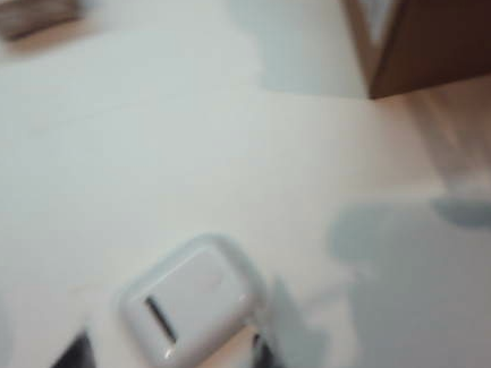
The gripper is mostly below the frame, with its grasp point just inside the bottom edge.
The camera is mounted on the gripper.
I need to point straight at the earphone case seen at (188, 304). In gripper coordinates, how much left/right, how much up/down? Left 0.006 m, down 0.087 m.
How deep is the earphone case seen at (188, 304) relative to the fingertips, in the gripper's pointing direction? About 0.097 m.
